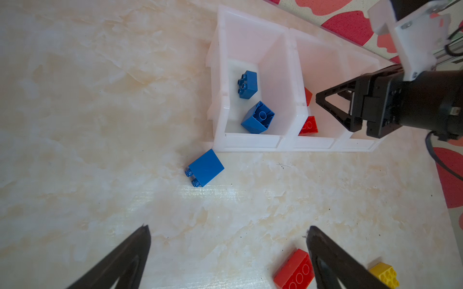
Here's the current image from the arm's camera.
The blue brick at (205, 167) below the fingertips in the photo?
no

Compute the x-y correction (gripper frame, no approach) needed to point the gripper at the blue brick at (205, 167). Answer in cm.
left 2.7 and down 3.8

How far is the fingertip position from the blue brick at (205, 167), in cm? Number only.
12.4

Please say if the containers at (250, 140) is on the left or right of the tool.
right

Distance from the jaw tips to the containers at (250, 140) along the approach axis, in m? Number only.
0.149

